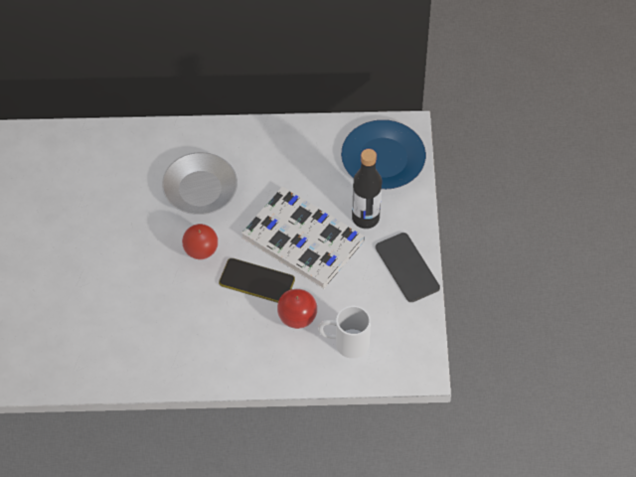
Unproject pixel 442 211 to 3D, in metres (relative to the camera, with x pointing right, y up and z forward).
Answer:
(0.322, 0.071, 5.637)

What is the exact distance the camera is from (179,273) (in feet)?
14.97

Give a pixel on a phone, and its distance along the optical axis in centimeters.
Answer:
(407,267), 456.6 centimeters

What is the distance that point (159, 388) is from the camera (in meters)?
4.42

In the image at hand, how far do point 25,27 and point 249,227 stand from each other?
0.72 meters

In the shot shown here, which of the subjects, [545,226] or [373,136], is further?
[545,226]

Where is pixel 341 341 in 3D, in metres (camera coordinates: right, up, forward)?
(0.047, -0.208, 4.418)

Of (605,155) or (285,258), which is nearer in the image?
(285,258)

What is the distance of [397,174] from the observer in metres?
4.70

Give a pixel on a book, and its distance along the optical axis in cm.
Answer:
(303,238), 458.8 cm

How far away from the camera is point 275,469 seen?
5233 millimetres

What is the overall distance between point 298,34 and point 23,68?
2.087 ft

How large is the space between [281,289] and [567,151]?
1.45m

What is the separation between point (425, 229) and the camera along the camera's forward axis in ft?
15.19

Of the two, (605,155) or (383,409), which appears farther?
(605,155)

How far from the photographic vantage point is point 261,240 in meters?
4.58

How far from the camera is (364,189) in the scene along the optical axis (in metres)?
4.51

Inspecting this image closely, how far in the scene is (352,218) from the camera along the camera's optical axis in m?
4.63
